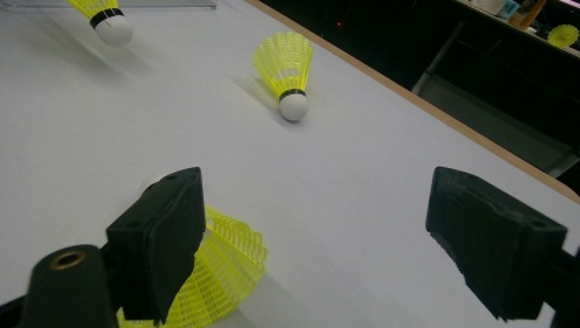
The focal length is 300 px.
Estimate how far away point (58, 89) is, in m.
0.220
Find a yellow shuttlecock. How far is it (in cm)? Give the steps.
Pixel: (282, 55)
Edges: (258, 72), (306, 77)
Span in pixels = √((306 - 258)² + (77 - 72)²) = 48 px
True span ≈ 4.9 cm
Depth = focal length × true span / span in pixels = 300 × 4.9 / 48 = 30.6 cm
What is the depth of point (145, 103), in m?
0.241
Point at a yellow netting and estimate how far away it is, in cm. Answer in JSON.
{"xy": [233, 252], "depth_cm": 14.9}
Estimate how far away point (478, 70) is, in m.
1.569
